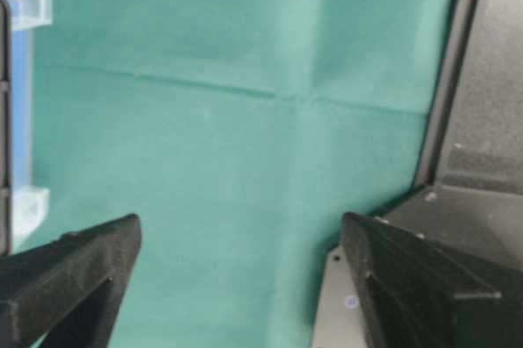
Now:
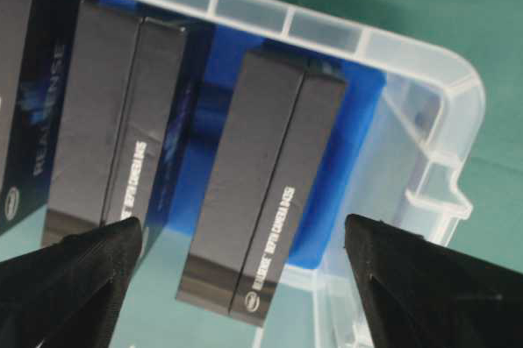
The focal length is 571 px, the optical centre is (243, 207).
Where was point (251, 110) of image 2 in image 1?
out of view
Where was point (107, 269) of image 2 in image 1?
on the gripper
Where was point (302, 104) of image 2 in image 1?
out of view
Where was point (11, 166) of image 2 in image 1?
out of view
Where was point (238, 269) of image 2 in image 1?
out of view
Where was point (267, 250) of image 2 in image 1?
out of view
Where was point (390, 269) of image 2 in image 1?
on the gripper
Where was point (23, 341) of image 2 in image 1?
on the gripper
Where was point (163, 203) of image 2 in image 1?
out of view
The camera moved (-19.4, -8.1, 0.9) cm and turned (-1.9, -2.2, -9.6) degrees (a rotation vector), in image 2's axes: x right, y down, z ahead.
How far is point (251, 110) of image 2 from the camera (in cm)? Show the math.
Match in image 1: out of view, so can't triangulate
Depth ~ 28.2 cm
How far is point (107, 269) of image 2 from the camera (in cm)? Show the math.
Match in image 1: it moves with the camera, so can't triangulate
Depth ~ 13.2 cm
